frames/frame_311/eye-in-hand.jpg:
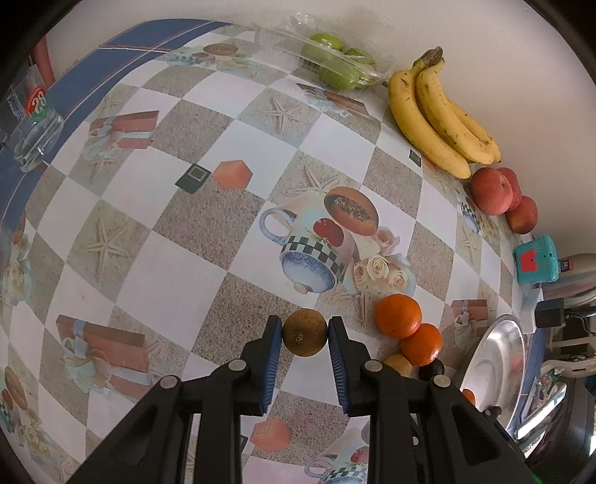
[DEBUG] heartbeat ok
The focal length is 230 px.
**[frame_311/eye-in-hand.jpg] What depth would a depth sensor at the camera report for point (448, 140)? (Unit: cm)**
~21.3 centimetres.

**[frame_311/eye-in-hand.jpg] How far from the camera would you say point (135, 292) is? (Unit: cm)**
~12.6 centimetres.

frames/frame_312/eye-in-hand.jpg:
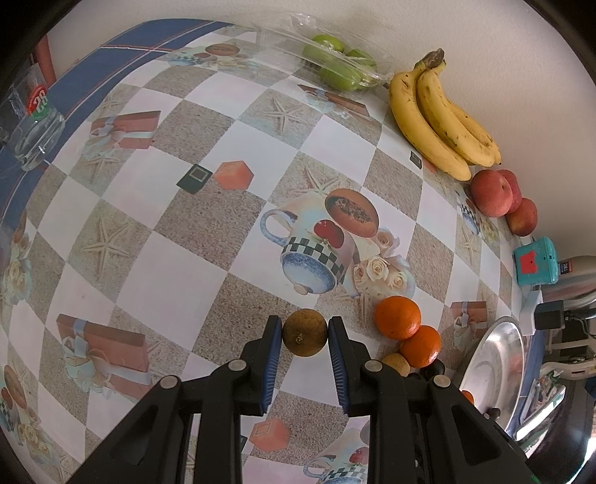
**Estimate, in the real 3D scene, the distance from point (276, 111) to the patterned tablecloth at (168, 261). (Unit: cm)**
~16.8 centimetres.

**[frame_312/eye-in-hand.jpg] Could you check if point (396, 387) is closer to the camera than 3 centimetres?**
No.

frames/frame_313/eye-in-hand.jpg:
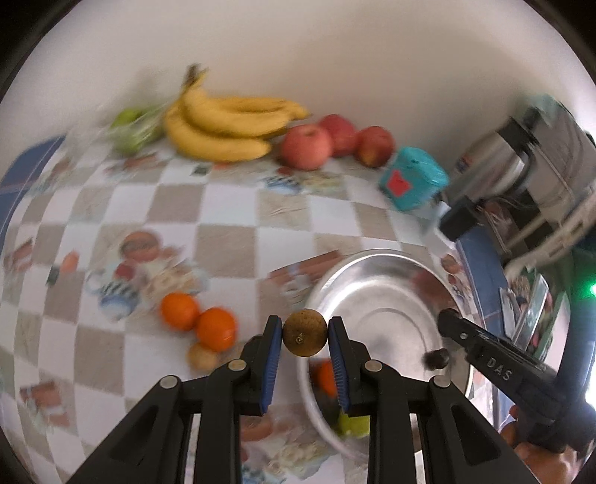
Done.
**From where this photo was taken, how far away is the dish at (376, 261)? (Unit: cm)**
~24.1 centimetres.

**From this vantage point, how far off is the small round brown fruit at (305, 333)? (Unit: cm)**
~11.3 centimetres.

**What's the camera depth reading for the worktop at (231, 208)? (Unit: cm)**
~24.9 centimetres.

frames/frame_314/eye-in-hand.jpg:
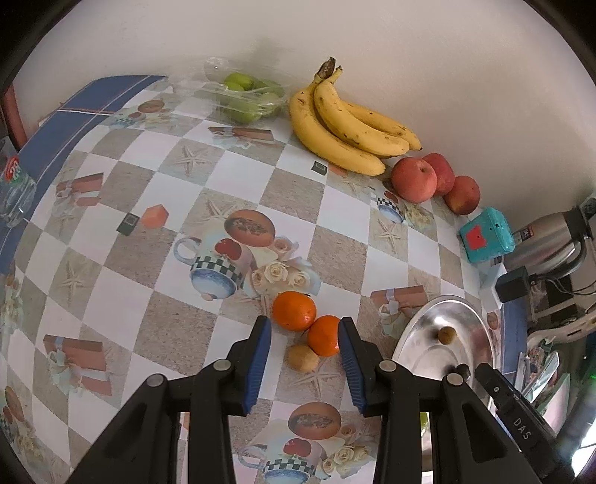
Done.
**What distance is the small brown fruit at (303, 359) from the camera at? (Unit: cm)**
~17.5 centimetres.

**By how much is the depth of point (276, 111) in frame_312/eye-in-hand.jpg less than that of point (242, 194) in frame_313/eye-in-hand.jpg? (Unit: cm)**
7.6 centimetres.

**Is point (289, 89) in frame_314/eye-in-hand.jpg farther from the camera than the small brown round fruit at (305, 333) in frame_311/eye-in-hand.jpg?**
Yes.

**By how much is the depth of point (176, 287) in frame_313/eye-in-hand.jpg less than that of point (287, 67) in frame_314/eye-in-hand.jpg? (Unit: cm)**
9.0 centimetres.

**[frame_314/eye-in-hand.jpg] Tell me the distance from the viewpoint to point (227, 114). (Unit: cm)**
~27.3 centimetres.

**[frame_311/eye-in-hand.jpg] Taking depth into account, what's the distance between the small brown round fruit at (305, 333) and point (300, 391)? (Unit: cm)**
~6.4 centimetres.

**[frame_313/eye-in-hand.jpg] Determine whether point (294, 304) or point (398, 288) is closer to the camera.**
Point (294, 304).

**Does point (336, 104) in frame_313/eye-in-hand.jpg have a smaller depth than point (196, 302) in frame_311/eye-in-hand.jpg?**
No.

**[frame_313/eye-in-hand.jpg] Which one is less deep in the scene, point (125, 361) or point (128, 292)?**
Point (125, 361).

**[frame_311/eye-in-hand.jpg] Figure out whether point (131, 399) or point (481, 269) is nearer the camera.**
Point (131, 399).

